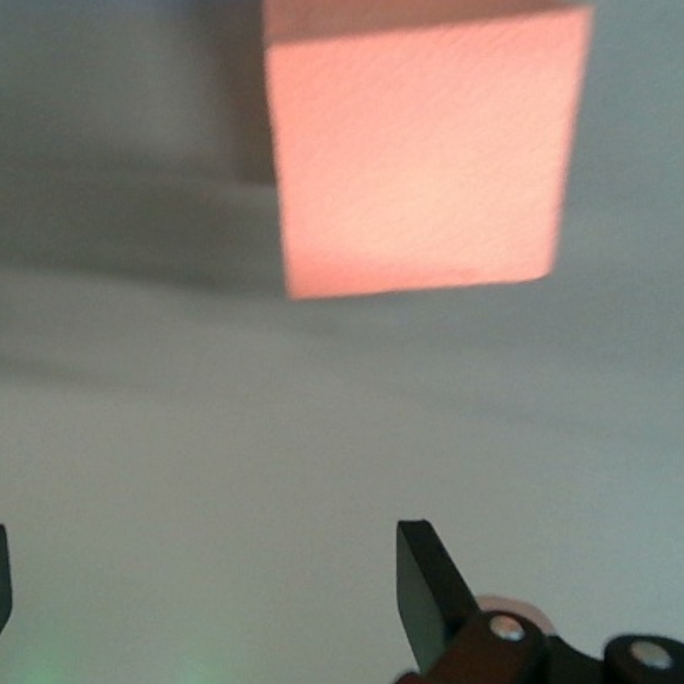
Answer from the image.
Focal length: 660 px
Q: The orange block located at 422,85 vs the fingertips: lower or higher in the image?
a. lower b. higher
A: b
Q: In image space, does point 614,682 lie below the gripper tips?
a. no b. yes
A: b
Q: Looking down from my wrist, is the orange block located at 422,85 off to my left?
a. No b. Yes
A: a
